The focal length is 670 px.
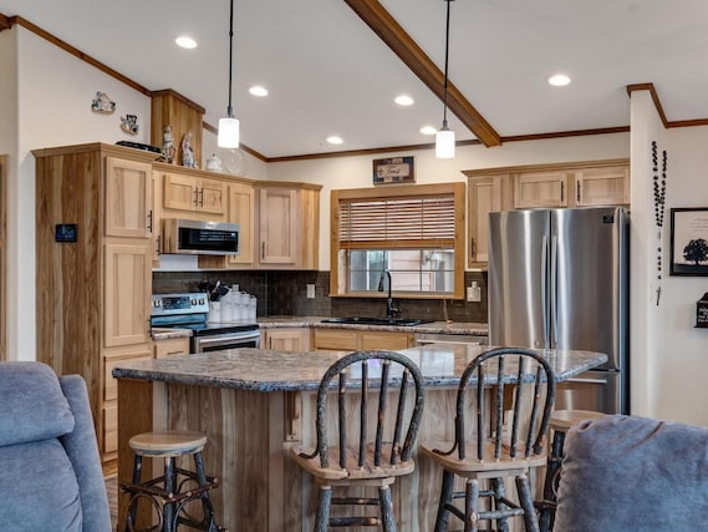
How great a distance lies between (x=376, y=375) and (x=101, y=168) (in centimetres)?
270

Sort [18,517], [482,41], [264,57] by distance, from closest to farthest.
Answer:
[18,517] < [482,41] < [264,57]

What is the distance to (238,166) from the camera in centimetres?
603

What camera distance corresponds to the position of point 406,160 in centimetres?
606

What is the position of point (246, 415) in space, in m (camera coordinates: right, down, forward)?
(-0.43, 0.60, 2.66)

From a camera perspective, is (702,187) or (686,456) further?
(702,187)

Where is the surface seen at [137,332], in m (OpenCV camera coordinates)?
(-1.50, 0.46, 4.61)

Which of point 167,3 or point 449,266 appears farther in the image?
point 449,266

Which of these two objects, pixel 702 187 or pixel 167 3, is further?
pixel 702 187

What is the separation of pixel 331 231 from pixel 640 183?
294 cm

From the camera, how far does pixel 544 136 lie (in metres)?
5.46

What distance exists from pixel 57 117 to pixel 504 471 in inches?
154

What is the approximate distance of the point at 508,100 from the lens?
4.79 m

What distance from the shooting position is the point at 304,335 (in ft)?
19.3

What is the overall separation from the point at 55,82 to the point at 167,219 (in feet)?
4.02

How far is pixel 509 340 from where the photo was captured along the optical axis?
15.1ft

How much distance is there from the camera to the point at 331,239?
20.9ft

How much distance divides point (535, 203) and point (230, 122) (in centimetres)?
280

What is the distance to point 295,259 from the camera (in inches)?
245

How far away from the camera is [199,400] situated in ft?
9.13

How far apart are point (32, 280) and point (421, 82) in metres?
3.04

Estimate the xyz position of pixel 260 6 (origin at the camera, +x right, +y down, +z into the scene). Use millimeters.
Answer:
(-563, -1561, 4018)

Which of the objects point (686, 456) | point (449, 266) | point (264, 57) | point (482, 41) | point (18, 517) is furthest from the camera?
point (449, 266)
